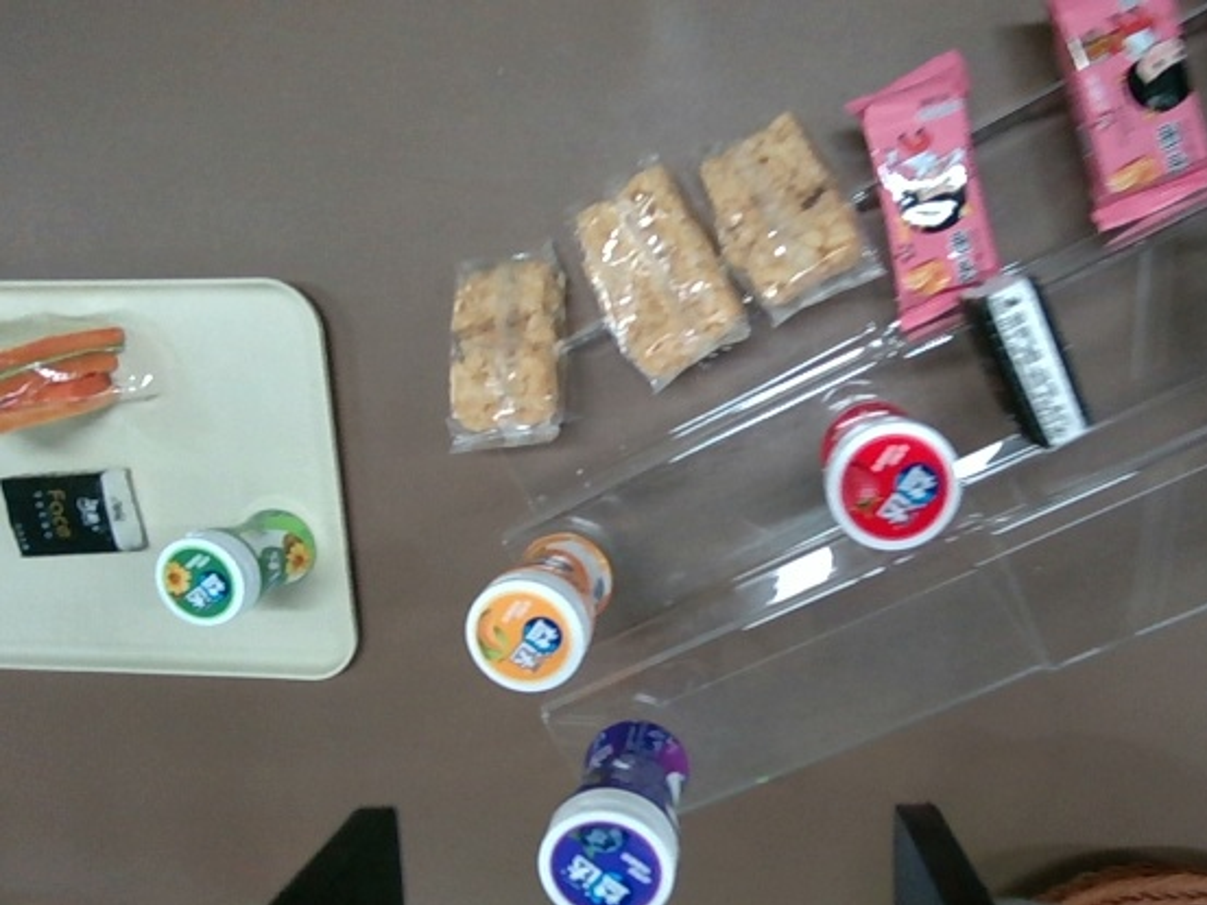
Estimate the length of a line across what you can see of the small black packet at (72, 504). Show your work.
Physical size ≈ 5.3 cm
Opposite edges: (71, 474), (76, 555)
Apparent size = sqrt((76 - 71)^2 + (555 - 474)^2) = 81 px
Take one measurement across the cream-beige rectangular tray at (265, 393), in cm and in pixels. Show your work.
Physical size ≈ 27.0 cm
Opposite edges: (180, 280), (180, 672)
Apparent size = 672 - 280 = 392 px
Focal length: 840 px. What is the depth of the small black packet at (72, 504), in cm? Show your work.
Depth = focal length * physical size / apparent size = 840 * 5.3 / 81 = 55.0 cm
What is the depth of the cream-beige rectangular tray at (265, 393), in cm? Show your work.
Depth = focal length * physical size / apparent size = 840 * 27.0 / 392 = 57.9 cm
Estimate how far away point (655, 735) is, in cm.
39.5
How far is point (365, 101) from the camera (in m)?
0.488
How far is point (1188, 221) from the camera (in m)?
0.462
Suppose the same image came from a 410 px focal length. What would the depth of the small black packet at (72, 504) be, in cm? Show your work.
Depth = focal length * physical size / apparent size = 410 * 5.3 / 81 = 26.8 cm
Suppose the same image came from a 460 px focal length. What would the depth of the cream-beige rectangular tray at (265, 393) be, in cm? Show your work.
Depth = focal length * physical size / apparent size = 460 * 27.0 / 392 = 31.7 cm
